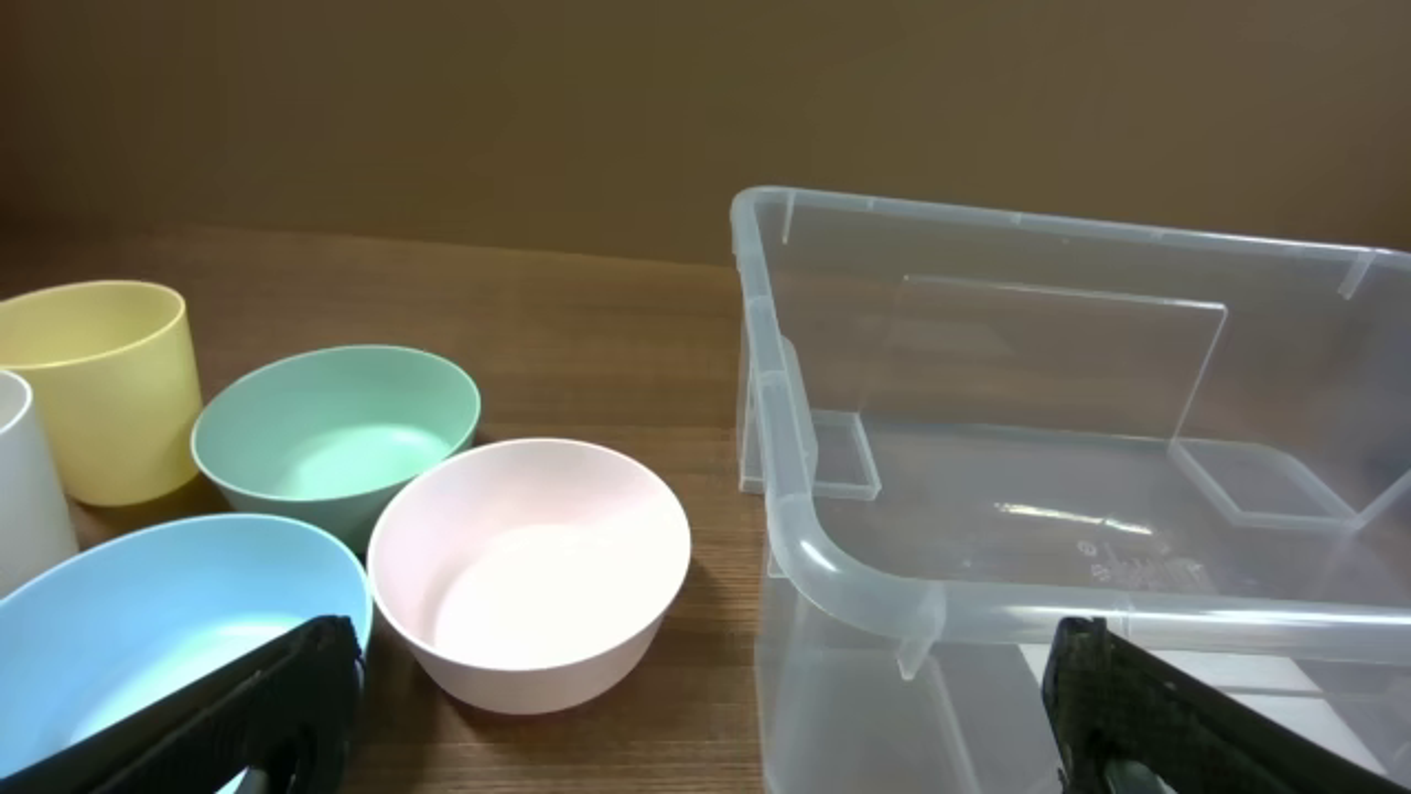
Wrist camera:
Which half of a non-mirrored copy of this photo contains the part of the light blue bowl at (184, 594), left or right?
left
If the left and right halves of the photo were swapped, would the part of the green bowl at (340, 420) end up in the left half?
no
